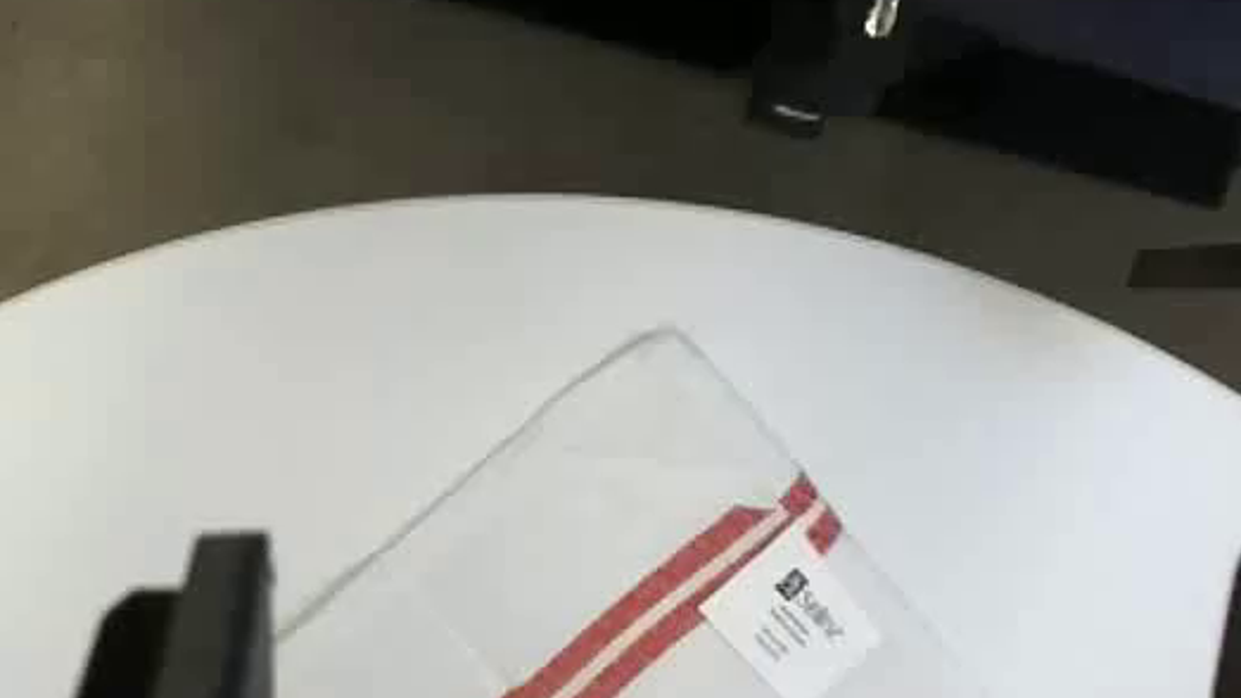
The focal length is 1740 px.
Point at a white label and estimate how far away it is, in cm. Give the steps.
Pixel: (784, 611)
Opposite edges: (747, 565), (845, 672)
Span in the image = √((845 - 747)² + (672 - 565)²) = 145 px
True span ≈ 5.1 cm
Depth = focal length × true span / span in the image = 1740 × 5.1 / 145 = 61.2 cm
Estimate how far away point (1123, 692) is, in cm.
60.2
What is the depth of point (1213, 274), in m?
0.751
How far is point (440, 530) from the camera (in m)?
0.615
